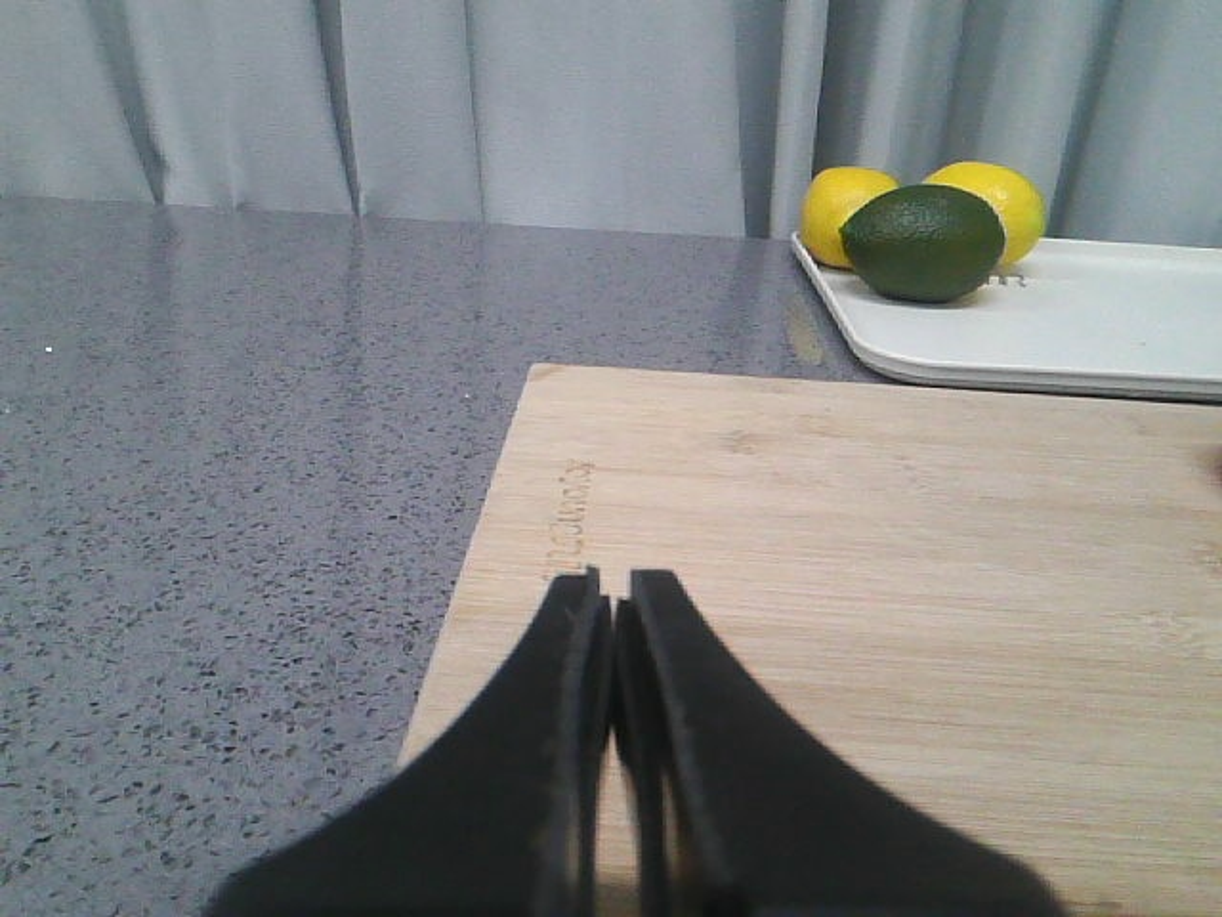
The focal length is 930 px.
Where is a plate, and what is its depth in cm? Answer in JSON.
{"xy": [1089, 316], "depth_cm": 52.5}
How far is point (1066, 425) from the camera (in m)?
0.349
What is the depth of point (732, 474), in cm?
29.7
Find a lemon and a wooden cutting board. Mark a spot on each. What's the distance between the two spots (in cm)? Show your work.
Lemon: at (837, 190), depth ≈ 56.6 cm
Wooden cutting board: at (969, 581), depth ≈ 24.8 cm
Difference across the image ≈ 18.4 cm
Depth difference = 56.6 - 24.8 = 31.8 cm
Distance = √(difference across the image² + depth difference²) = √(18.4² + 31.8²) = 36.7 cm
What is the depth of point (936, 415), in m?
0.352
